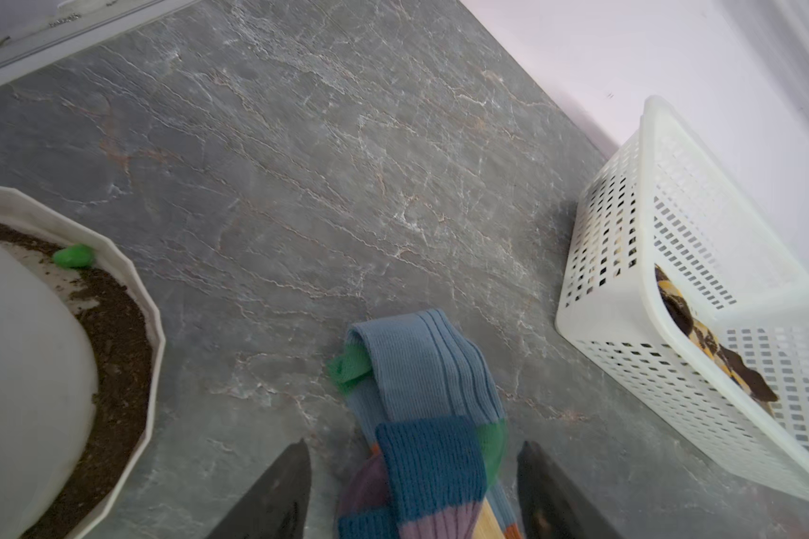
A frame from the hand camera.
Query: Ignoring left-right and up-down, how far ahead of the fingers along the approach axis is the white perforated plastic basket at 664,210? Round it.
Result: About 31 cm
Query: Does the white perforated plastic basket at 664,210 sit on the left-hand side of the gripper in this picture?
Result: Nope
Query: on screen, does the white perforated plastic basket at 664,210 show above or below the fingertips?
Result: Above
